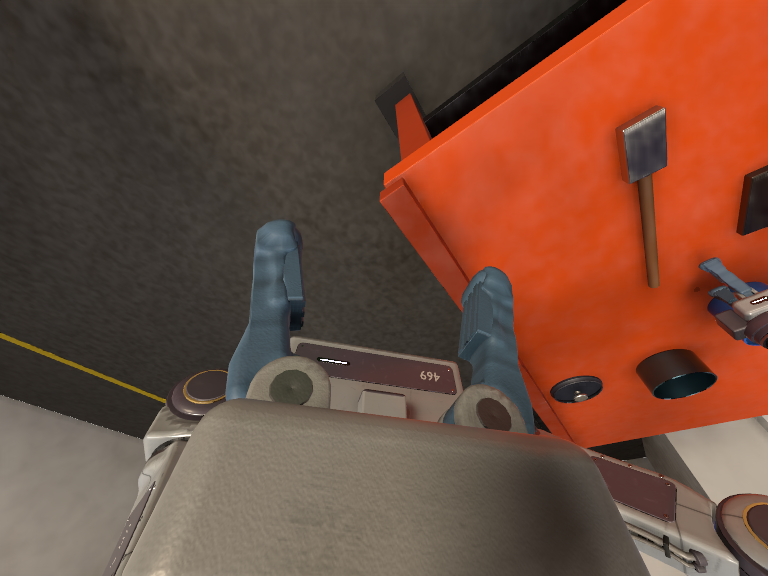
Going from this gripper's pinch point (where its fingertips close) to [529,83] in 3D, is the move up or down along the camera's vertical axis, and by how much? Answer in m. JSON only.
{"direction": "up", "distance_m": 0.225}

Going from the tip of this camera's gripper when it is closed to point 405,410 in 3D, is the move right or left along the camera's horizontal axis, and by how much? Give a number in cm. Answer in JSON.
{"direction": "right", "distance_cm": 2.6}

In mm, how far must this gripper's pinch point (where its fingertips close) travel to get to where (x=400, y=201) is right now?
283

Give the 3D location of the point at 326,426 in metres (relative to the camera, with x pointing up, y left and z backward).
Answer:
(-0.022, 0.009, -0.045)

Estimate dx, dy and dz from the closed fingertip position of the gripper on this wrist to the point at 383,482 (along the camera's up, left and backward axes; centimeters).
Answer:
(-3.9, 0.2, 8.2)

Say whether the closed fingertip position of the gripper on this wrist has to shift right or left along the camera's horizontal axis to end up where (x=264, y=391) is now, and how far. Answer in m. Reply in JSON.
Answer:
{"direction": "left", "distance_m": 0.028}

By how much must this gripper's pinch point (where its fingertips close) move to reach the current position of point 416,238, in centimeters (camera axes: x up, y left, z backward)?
(6.4, -4.7, -29.9)

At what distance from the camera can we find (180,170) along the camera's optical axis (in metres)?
1.222

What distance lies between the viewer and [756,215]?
41.0 cm

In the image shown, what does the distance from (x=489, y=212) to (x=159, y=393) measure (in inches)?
127.66

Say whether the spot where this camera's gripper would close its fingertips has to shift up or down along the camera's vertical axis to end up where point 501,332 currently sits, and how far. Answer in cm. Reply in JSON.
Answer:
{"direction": "down", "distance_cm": 2.6}

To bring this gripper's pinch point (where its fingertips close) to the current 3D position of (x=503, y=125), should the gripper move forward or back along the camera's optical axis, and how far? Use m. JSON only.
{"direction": "forward", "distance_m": 0.225}

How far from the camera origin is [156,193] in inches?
50.90

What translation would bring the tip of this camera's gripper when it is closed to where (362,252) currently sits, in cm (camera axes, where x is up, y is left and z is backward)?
(18.0, 11.7, -137.5)

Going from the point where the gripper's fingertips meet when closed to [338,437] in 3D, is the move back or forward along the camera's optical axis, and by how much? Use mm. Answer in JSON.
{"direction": "back", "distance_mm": 79}

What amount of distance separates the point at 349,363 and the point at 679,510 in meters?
0.404

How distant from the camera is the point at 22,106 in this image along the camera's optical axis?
3.509 ft

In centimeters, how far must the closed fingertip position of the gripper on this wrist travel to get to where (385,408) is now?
28.7

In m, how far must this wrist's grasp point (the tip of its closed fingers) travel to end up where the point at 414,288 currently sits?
1.553

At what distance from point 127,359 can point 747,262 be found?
10.492ft
